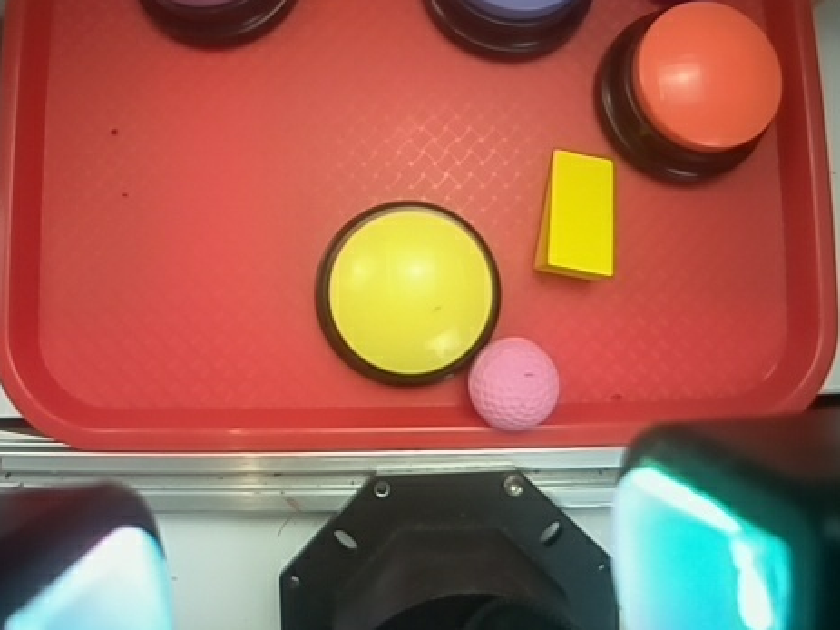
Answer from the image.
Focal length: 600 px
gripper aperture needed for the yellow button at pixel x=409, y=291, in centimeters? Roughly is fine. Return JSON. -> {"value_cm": 8}
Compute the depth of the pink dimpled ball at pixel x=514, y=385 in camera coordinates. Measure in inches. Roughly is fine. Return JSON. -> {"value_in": 10}
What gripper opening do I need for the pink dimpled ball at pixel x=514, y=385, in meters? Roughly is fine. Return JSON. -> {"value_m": 0.04}
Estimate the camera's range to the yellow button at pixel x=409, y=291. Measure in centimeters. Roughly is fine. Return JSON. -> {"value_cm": 26}
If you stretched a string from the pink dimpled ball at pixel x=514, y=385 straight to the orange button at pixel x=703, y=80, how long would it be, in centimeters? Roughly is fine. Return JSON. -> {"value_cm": 16}
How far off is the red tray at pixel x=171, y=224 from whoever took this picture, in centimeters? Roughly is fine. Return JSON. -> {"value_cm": 29}
